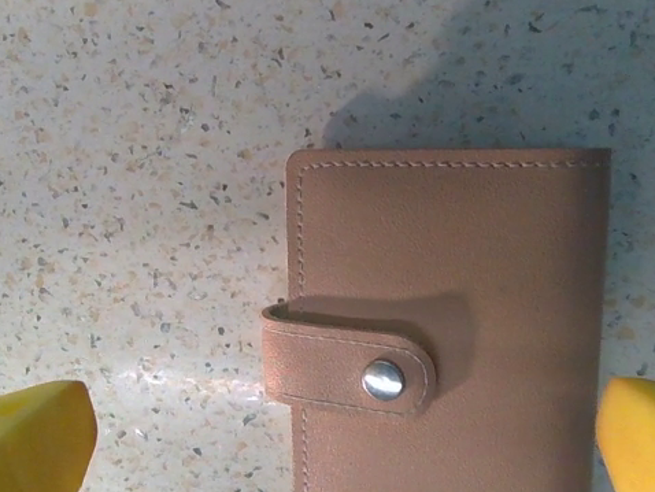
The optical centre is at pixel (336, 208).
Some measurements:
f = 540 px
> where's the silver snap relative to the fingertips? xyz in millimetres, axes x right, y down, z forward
[9, 5, 29]
